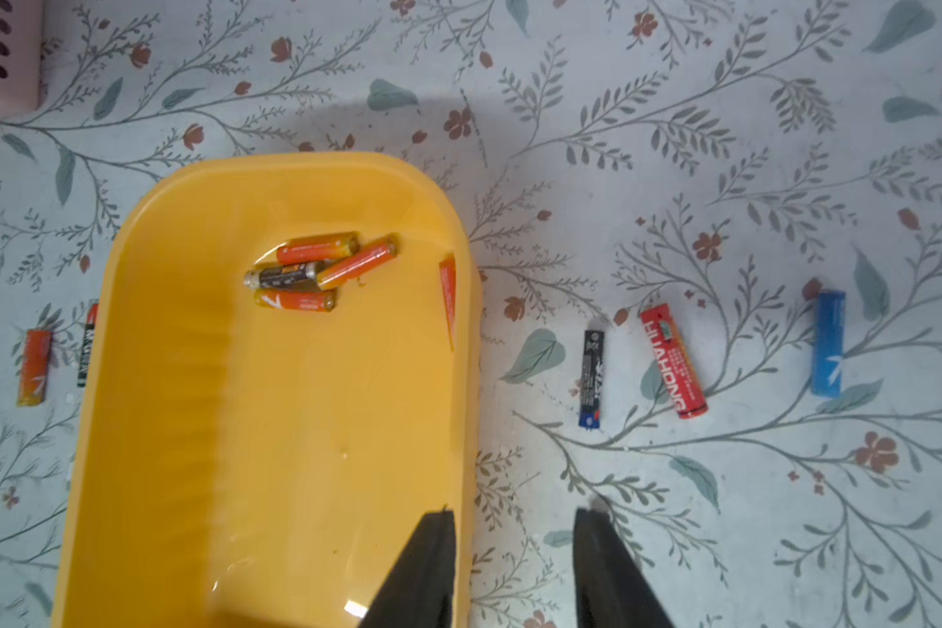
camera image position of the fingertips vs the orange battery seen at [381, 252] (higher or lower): lower
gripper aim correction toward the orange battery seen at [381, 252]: 7.0 cm left; 0.3 cm up
